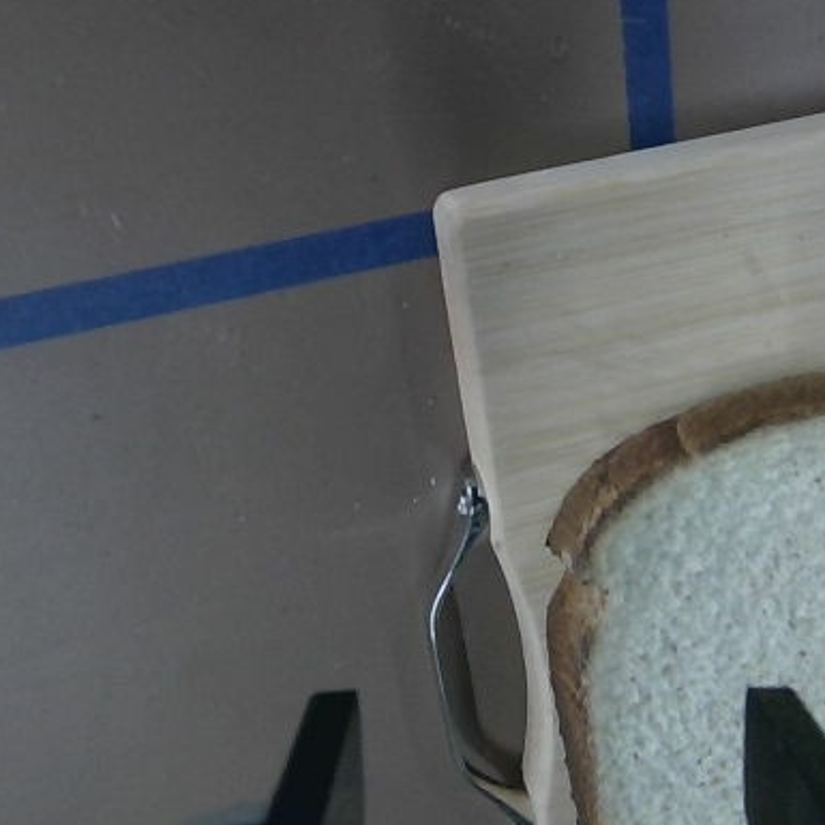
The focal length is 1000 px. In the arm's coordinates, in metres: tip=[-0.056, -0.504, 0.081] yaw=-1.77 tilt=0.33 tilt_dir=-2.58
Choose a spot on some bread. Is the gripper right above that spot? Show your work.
Bread: pixel (774, 538)
Where the gripper would land: (448, 517)
Gap right in the picture: about 0.070 m
Gap up in the picture: about -0.003 m
Picture right, in the arm's axes = (cos(yaw), sin(yaw)) = (cos(-1.77), sin(-1.77)) = (-0.198, -0.980)
Picture up, in the arm's axes = (-sin(yaw), cos(yaw)) = (0.980, -0.198)
Move = gap right * picture right + gap up * picture up = 0.070 * (-0.198, -0.980) + (-0.003) * (0.980, -0.198) = (-0.017, -0.068) m
Goal = tip + move = (-0.056, -0.504) + (-0.017, -0.068) = (-0.073, -0.572) m
Distance to move = sqrt((-0.017)^2 + (-0.068)^2) = 0.070 m
Lined up (within 0.02 m)? 0.070 >= 0.02, so no
